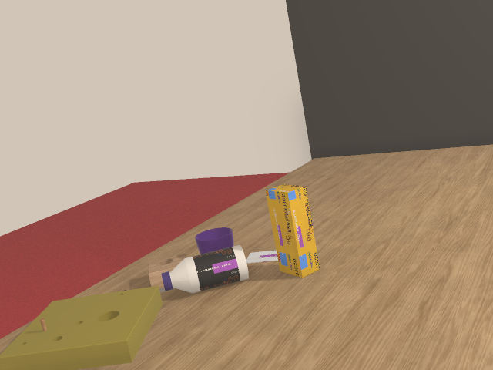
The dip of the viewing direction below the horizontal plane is 12°.
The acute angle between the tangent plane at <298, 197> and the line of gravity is 0°.
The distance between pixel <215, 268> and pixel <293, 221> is 5.9 inches.
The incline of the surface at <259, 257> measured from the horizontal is 0°.
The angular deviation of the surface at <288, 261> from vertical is 0°.
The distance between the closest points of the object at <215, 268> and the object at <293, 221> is 2.2 inches.
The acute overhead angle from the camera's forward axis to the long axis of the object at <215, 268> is 80°.
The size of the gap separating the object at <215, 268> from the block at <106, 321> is 0.3 inches.
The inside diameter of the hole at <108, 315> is 1.3 inches.
